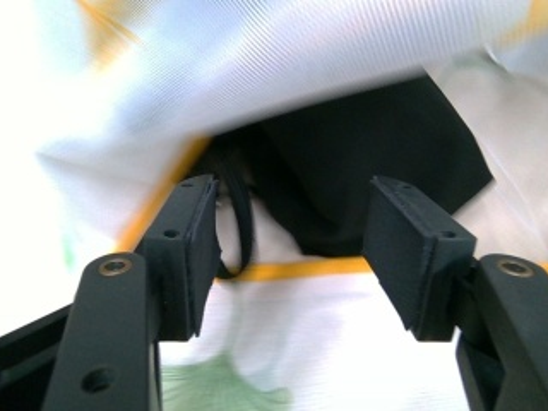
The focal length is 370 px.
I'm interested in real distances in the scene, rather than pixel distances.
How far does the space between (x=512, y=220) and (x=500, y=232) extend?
0.01 metres

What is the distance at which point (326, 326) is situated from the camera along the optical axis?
0.15 m

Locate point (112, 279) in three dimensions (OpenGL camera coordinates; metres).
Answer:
(-0.029, -0.013, -0.066)

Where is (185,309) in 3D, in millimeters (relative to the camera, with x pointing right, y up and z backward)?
(-18, -22, -77)

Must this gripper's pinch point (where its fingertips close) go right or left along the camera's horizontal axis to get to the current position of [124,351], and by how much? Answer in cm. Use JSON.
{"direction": "left", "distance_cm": 2.9}

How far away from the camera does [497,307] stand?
62 mm

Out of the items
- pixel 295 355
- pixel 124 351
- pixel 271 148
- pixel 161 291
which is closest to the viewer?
pixel 124 351

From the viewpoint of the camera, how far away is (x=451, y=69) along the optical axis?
22.1cm

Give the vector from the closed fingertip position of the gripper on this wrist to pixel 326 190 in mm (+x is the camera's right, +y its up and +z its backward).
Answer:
(16, 14, -54)

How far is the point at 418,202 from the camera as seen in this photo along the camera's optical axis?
0.301 feet

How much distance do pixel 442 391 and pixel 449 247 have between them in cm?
9.4

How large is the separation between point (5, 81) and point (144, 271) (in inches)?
7.06

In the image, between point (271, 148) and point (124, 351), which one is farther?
point (271, 148)

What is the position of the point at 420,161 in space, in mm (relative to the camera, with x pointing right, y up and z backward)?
(71, 21, -182)

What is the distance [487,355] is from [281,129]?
13.8cm

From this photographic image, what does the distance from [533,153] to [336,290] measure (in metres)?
0.14

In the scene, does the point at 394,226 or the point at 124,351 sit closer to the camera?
the point at 124,351

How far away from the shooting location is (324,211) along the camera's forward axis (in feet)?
0.54

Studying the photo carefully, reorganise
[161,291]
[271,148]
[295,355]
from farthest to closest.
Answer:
[271,148] → [295,355] → [161,291]

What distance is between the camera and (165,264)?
2.99 inches

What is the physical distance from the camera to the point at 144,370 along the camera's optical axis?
49 millimetres

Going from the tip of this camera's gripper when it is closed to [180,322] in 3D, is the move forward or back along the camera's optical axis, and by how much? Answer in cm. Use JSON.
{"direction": "back", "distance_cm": 3.6}

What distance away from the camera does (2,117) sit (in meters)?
0.18

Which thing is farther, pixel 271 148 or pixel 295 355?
pixel 271 148

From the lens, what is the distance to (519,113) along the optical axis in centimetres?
21.5

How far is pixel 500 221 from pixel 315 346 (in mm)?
113

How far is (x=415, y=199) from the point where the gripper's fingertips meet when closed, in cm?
3.6
